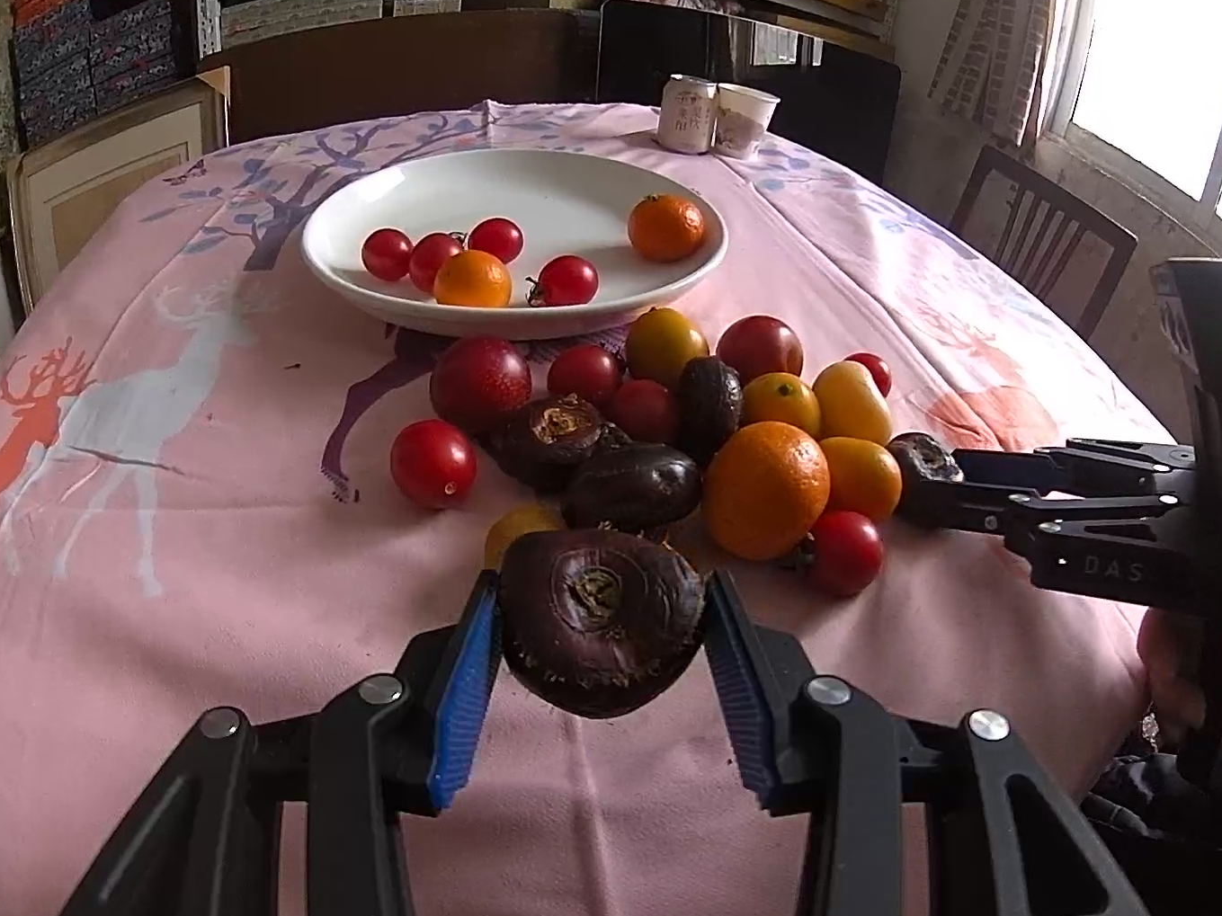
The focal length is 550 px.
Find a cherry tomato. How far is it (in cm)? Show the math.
Pixel: (432, 460)
Opposite edges: (433, 420), (433, 509)
Apparent span = 509 - 420 = 89 px
Physical span ≈ 3.1 cm
Distance from the camera = focal length · physical span / apparent span = 550 · 3.1 / 89 = 19.2 cm
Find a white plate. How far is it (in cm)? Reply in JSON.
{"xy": [573, 204], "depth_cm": 38.7}
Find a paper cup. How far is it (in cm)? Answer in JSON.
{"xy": [743, 111], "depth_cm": 53.6}
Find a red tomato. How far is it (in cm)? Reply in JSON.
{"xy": [847, 562], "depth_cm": 16.8}
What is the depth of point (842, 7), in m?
1.124
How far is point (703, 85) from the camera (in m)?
0.519
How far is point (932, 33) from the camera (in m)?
1.097
